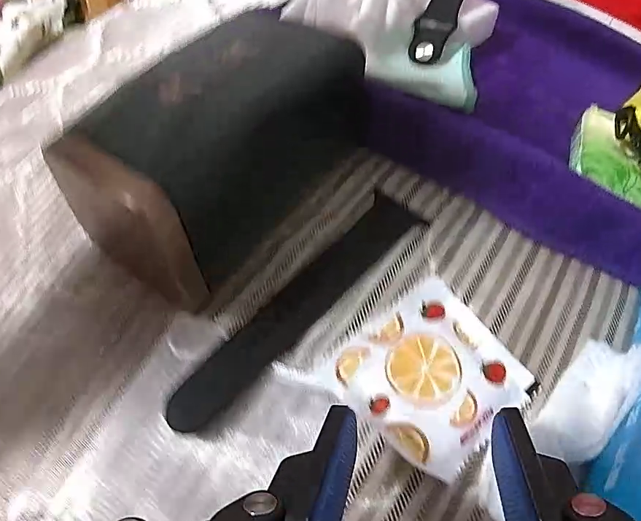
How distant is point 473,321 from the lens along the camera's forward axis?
0.169m

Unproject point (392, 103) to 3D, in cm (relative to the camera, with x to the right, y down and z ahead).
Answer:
(3.0, -7.2, 19.5)

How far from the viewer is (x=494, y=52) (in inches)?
10.94

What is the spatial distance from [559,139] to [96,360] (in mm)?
259

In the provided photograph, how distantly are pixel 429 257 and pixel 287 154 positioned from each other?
0.074 metres

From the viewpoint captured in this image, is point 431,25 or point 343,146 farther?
point 431,25

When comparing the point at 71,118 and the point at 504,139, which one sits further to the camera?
the point at 71,118

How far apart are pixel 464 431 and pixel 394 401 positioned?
0.091ft

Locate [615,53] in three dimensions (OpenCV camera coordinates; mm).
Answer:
(211, -167, 261)

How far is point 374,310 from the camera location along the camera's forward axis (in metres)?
0.175

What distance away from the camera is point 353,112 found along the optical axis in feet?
0.647

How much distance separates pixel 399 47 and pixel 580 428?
0.774 feet

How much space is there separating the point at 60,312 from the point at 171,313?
0.198 ft

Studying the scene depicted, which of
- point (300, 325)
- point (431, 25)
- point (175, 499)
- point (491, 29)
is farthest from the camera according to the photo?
point (491, 29)

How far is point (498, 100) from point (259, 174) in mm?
165

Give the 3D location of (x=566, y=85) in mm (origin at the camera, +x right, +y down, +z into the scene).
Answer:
(160, -125, 258)

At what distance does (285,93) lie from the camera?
15.9cm

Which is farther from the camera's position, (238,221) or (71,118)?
(71,118)

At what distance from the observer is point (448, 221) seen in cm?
19.8

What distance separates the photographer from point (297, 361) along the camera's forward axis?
16.4 cm

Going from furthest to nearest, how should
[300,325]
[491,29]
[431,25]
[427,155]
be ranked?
[491,29]
[431,25]
[427,155]
[300,325]

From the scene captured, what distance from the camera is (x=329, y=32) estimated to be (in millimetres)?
184

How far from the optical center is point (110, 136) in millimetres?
147
